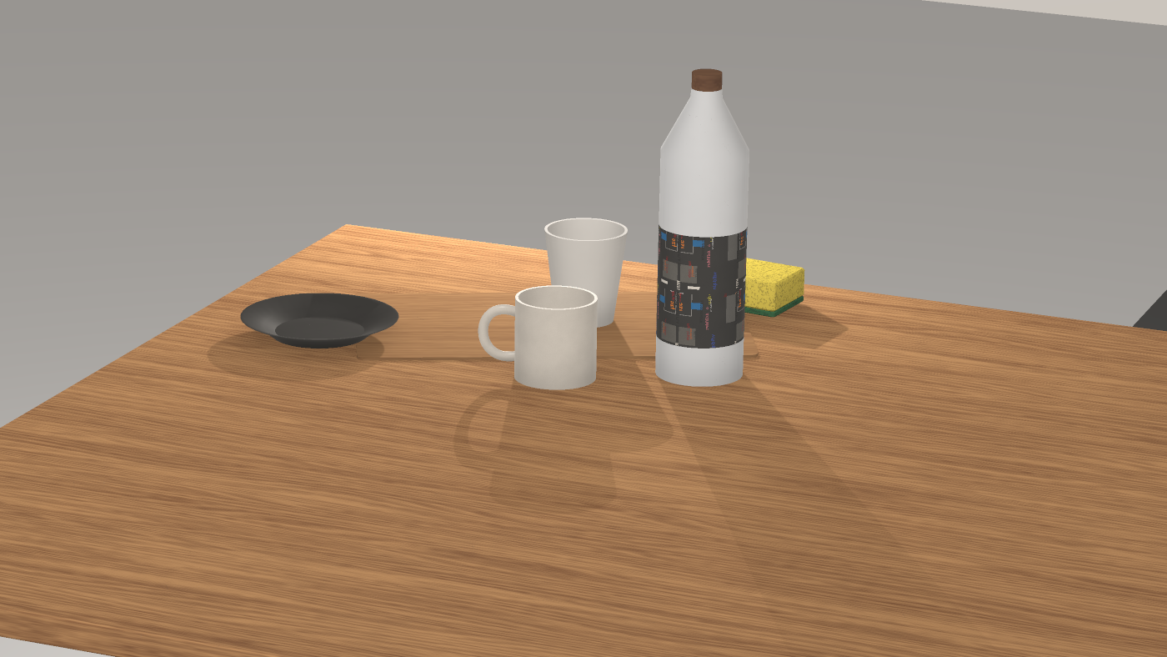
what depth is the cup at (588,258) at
13.7 feet

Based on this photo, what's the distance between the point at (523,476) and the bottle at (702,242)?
1.2 feet

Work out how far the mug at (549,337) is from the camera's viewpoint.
13.2 feet

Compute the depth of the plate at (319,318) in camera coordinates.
13.9 feet

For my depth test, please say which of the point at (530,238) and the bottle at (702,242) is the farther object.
the point at (530,238)

